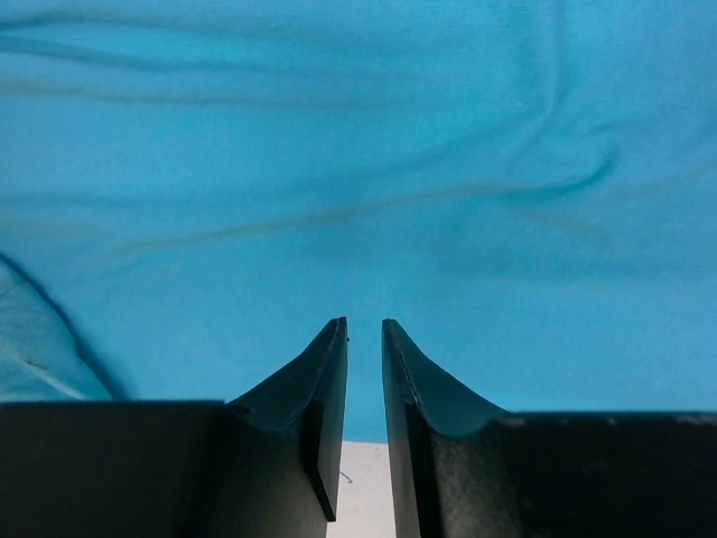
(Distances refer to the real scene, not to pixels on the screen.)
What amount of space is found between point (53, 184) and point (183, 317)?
8.1cm

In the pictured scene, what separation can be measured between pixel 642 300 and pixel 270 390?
17.2 cm

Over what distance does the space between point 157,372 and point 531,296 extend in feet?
0.64

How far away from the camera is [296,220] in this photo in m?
0.19

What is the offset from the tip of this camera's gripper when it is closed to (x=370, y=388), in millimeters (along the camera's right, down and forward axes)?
(3, 39, 75)

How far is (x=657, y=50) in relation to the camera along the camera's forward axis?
0.482 feet

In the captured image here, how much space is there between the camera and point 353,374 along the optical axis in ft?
0.73

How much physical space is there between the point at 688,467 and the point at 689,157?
17.1cm

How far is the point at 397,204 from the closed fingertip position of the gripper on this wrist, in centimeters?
5.8

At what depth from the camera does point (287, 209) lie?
0.18m

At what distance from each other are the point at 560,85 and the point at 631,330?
11.2 centimetres

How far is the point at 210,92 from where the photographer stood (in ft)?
0.55

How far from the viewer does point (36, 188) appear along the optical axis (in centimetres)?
19.3

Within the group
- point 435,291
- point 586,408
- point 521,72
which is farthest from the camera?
point 586,408

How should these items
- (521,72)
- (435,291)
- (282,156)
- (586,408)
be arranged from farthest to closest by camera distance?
(586,408), (435,291), (282,156), (521,72)

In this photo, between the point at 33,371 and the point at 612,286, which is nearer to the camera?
the point at 612,286

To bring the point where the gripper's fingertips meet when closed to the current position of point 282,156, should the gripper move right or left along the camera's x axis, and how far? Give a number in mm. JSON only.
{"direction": "left", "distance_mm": 32}

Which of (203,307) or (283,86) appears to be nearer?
(283,86)

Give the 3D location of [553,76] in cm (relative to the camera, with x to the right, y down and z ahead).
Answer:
(6.5, -7.0, 15.3)

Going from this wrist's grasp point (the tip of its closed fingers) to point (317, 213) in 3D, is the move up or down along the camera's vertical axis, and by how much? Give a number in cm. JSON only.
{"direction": "up", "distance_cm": 4.4}

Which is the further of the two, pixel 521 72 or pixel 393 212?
pixel 393 212

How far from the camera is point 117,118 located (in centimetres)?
17.5

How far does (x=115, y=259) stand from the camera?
20.5cm

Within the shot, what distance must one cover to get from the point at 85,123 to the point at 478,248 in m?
0.17

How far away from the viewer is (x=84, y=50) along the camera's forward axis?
0.540ft

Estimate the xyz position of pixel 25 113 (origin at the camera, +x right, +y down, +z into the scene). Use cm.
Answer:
(-14.0, -6.6, 17.8)

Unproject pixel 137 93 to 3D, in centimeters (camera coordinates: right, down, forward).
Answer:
(-9.0, -7.1, 17.0)
